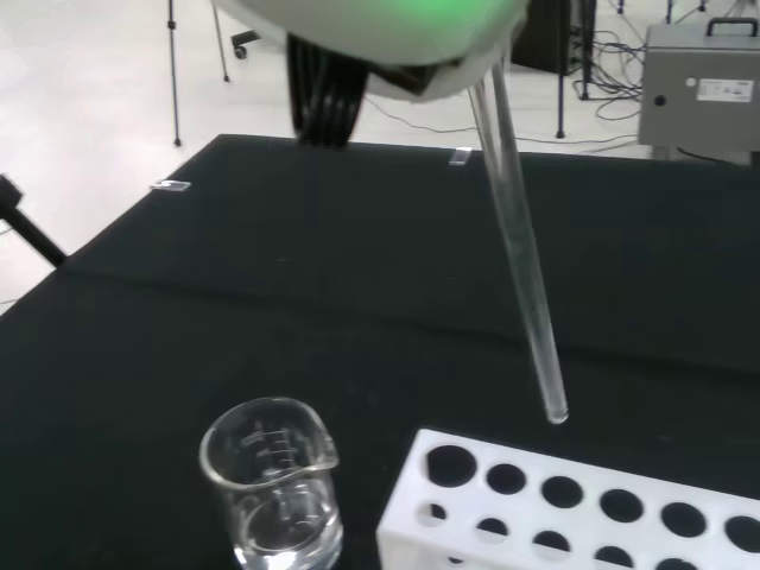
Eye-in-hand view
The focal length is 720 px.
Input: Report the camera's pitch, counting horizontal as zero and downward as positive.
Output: 36 degrees
